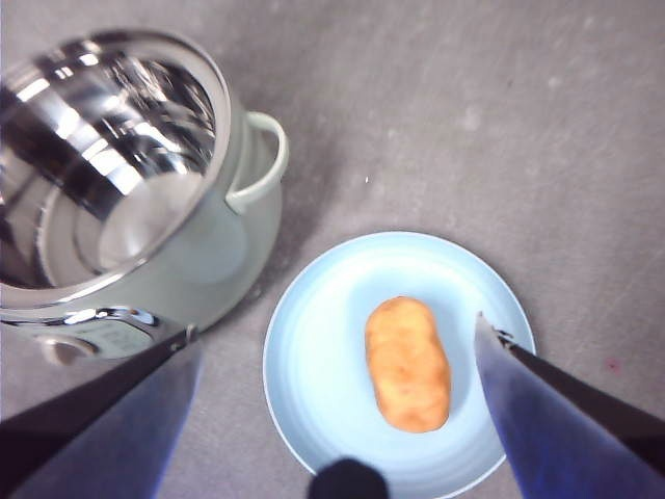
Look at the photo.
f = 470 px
A straight line from the spot at x=436, y=195 to the potato at x=407, y=362 would be 172 mm long.
Of the spot at x=145, y=368 and the potato at x=407, y=362, the one nearer the lens is the spot at x=145, y=368.
The spot at x=436, y=195 appears at a camera distance of 424 mm.
The depth of the spot at x=209, y=34 exceeds that of the spot at x=72, y=267 by 162 mm.
From the viewpoint of this photo, the spot at x=184, y=169 is 452 mm away.
The spot at x=210, y=297 has a depth from the camera of 352 mm.
In this image, the depth of the spot at x=254, y=382 is roughly 382 mm.
Going straight from the spot at x=210, y=297 to the spot at x=184, y=169 covers 159 mm.
